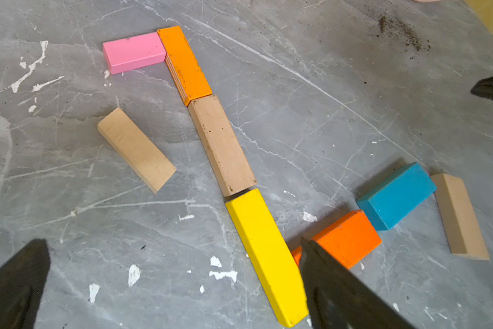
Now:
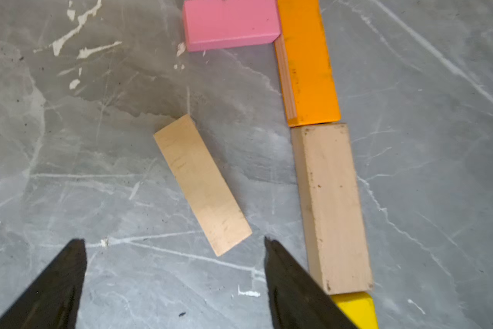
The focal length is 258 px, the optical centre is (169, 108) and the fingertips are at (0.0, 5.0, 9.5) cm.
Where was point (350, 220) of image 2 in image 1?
[232, 146]
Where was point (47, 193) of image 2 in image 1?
[20, 189]
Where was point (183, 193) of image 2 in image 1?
[126, 162]
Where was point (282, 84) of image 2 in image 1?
[175, 81]
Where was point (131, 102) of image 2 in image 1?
[77, 112]
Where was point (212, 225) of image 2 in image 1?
[149, 171]
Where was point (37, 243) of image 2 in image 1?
[16, 229]
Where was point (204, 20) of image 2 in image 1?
[118, 52]
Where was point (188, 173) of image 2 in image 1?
[126, 142]
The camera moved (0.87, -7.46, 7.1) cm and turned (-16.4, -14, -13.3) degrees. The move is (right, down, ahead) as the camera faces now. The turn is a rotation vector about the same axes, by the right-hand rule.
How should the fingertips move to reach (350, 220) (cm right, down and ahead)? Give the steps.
Match in image 1: (232, 146)
Lens distortion: small
Without the rotation = (232, 146) rotated by (16.4, 14, 13.3) degrees = (300, 95)
Shift in y = 95 - 220 = -125 px
Pixels from centre = 95 - 108 = -13 px
Depth = (focal length * move down - pixels from centre * move ahead) / shift = (258 * (-7.46) - (-13) * 7.1) / (-125) = (-1924.68 - (-92.3)) / (-125) = -1832.38 / (-125) = 14.7 cm
Right of the camera ≈ 10.4 cm
Down from the camera ≈ 6.0 cm
Offset = (right, down, depth) - fingertips = (10.4, 6.0, 14.7) - (0.0, 5.0, 9.5) = (10.4, 1.0, 5.2) cm
Between the fingers? no
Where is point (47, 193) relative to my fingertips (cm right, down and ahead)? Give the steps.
Match in image 1: (20, 189)
Lens distortion: small
Without the rotation = (20, 189) rotated by (16.4, 14, 13.3) degrees = (93, 84)
Shift in y = 84 - 193 = -109 px
Pixels from centre = 84 - 108 = -24 px
Depth = (focal length * move down - pixels from centre * move ahead) / shift = (258 * (-7.46) - (-24) * 7.1) / (-109) = (-1924.68 - (-170.4)) / (-109) = -1754.28 / (-109) = 16.1 cm
Right of the camera ≈ -7.6 cm
Down from the camera ≈ 5.0 cm
Offset = (right, down, depth) - fingertips = (-7.6, 5.0, 16.1) - (0.0, 5.0, 9.5) = (-7.6, 0.0, 6.6) cm
Between the fingers? no
